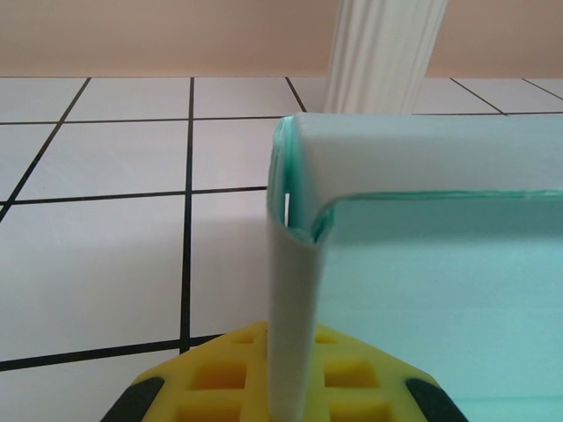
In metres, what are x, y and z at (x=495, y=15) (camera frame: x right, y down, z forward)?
(0.257, -0.236, 0.410)

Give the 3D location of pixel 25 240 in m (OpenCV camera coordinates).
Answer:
(-0.129, 0.014, 0.175)

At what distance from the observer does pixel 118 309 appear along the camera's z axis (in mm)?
149

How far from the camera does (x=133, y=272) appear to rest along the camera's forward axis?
0.536 ft

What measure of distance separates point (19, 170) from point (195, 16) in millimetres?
239

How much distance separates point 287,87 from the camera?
35.5cm

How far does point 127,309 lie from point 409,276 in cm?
11.8

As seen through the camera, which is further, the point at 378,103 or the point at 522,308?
the point at 378,103

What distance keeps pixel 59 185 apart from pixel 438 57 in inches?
17.14

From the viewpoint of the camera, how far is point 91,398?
0.121 meters

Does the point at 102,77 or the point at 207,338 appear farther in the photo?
the point at 102,77

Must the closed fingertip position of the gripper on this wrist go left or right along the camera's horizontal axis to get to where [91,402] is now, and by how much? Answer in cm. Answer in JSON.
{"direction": "left", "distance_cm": 6.7}

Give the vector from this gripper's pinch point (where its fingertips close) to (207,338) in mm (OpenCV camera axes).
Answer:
(-31, 17, 47)

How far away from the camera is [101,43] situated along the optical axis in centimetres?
35.9

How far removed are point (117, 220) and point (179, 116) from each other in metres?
0.131

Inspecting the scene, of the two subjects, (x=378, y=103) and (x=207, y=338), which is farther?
(x=378, y=103)

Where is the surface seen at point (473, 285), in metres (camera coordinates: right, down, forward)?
(0.050, 0.019, 0.089)

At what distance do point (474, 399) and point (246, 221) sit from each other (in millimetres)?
130

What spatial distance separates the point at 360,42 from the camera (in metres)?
0.185

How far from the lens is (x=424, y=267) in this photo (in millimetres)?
85

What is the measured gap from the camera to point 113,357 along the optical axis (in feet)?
0.435

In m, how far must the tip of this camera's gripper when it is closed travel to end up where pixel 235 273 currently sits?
0.077

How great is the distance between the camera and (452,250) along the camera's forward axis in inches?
3.22

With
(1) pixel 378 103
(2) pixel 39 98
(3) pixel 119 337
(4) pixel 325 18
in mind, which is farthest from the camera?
(4) pixel 325 18

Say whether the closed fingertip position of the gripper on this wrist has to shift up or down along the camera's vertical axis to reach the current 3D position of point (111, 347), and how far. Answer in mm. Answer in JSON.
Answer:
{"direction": "down", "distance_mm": 19}

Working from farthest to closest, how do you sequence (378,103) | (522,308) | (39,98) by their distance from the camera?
(39,98), (378,103), (522,308)
